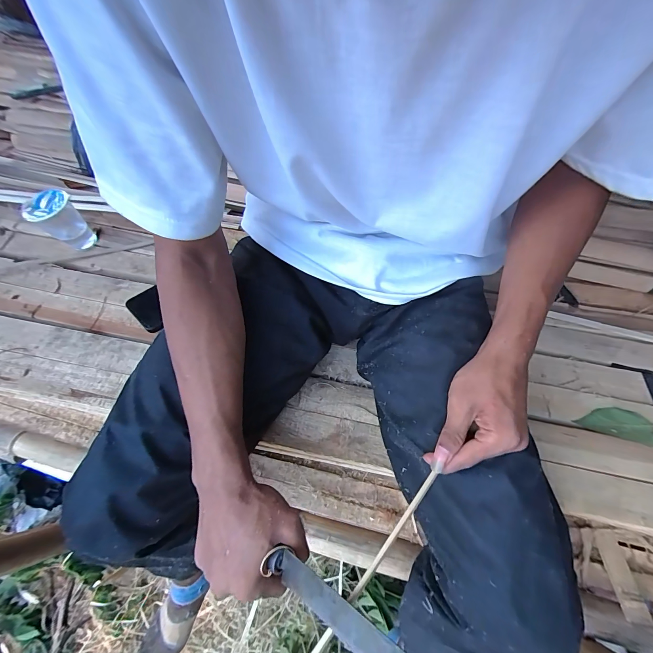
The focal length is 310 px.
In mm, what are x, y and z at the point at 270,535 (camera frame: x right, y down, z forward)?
(-49, 180, 265)

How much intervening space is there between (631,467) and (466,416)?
0.302m

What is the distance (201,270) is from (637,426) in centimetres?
59.2

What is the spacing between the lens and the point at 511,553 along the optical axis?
0.846 ft

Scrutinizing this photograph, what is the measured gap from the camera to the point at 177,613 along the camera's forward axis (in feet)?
1.850

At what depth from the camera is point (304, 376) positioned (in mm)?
409

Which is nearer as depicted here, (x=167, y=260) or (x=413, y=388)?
(x=167, y=260)

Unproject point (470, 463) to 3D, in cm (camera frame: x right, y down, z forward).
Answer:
(12.6, 12.0, 26.9)

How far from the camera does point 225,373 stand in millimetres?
299

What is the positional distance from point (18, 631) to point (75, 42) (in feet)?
4.404

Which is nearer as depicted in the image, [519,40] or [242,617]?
[519,40]

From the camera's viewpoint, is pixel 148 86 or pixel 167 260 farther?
pixel 167 260

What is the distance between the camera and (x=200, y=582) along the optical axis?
0.573 m

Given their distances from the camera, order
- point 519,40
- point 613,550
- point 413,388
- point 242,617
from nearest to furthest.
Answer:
1. point 519,40
2. point 413,388
3. point 613,550
4. point 242,617

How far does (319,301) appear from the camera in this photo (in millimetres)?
388

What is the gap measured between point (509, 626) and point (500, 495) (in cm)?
9.4

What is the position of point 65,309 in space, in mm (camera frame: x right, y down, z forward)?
(-414, -27, 487)

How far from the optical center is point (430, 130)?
0.218 meters

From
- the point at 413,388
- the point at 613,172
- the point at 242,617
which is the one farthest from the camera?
the point at 242,617

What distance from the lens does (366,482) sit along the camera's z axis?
1.474 feet

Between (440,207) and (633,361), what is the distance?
45.9 centimetres

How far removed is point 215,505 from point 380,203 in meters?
0.314

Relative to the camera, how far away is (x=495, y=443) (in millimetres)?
255
